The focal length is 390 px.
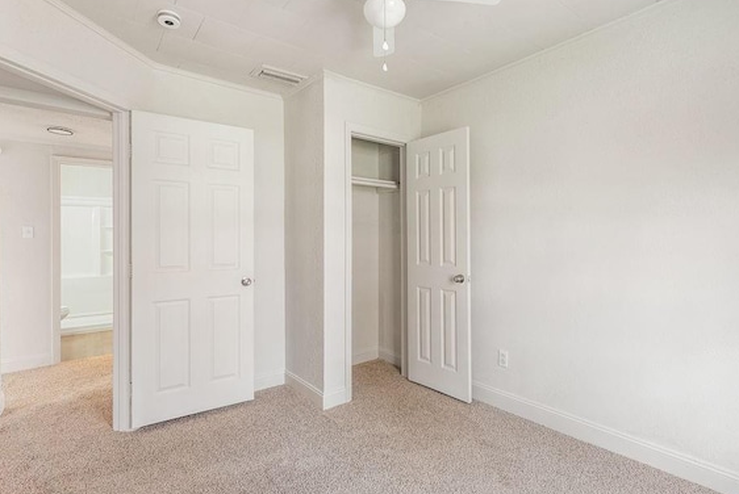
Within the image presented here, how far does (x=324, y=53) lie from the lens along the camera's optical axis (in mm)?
2544

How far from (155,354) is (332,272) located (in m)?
1.28

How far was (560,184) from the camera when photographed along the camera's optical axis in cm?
242

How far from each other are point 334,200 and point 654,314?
209cm

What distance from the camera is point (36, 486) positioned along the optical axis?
6.23ft

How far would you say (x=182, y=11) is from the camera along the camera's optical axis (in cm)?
209

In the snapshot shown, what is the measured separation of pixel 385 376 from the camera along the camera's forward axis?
11.2 ft

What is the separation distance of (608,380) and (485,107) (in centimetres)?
200

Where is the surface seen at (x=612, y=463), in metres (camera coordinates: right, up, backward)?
(1.32, -1.18, -2.04)

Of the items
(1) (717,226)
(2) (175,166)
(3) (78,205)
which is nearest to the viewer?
(1) (717,226)

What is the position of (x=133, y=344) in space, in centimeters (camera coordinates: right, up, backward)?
(-151, -63, -248)

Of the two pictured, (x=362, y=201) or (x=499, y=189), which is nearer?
(x=499, y=189)

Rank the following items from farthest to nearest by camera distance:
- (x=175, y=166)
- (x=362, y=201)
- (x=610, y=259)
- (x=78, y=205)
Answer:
(x=78, y=205) > (x=362, y=201) > (x=175, y=166) > (x=610, y=259)

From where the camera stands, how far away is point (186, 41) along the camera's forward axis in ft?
7.88

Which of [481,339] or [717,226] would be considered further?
[481,339]

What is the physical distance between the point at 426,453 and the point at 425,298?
124 cm

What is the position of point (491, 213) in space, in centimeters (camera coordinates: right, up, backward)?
(89, 24, -282)

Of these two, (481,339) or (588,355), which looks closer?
(588,355)

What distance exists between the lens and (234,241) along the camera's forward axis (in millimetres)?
2881

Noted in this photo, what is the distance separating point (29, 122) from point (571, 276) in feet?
14.8

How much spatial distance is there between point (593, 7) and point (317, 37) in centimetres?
152

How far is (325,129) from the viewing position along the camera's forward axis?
2.83 meters

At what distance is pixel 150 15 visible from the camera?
83.5 inches
